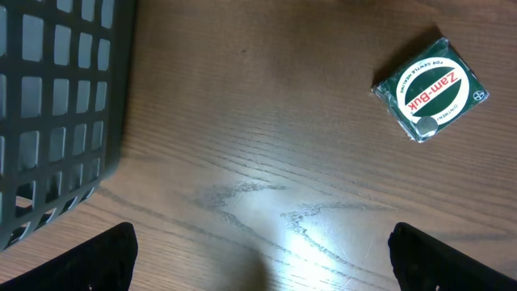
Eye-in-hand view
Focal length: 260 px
[INFO] the green round-label Zam-Buk tin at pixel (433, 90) alignment move from the gripper axis: right by 14.4 cm, up by 1.9 cm
[INFO] the green round-label Zam-Buk tin offset from fingertips along pointing direction: 14.3 cm
